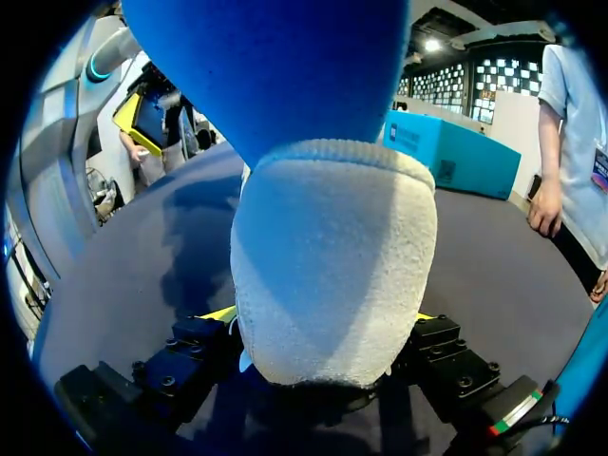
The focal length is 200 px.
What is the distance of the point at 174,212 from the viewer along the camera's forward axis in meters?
0.250

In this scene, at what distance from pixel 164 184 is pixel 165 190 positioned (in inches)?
1.80

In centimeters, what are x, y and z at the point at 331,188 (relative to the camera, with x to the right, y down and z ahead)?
(0.4, -1.3, 5.5)

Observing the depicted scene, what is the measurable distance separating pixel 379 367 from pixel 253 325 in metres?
0.048

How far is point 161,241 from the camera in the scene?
19.4 cm

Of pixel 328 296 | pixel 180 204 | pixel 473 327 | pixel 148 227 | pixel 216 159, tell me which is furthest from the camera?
pixel 216 159

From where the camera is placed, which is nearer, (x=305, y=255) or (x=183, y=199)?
(x=305, y=255)

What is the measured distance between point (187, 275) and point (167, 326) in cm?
5.7

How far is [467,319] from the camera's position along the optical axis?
12.2 cm

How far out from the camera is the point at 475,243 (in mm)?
206

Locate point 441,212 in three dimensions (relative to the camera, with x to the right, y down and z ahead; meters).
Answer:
(0.195, -0.033, 0.270)

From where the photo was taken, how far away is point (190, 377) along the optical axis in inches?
1.66

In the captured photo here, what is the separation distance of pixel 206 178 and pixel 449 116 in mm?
6809

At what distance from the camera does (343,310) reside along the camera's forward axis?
5.6 cm

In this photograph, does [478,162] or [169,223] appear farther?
[478,162]

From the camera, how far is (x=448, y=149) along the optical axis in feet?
1.002

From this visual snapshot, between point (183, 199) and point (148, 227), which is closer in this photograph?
point (148, 227)

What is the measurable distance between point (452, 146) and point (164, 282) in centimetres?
49.0

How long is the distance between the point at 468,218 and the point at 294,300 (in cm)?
32.7

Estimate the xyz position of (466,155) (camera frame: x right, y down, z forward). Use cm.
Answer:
(31.0, -16.2, 30.5)

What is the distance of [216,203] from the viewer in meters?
0.269

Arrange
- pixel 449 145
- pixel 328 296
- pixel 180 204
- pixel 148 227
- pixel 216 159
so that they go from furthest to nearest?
pixel 216 159 > pixel 449 145 > pixel 180 204 > pixel 148 227 > pixel 328 296

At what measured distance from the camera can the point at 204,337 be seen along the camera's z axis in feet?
0.201
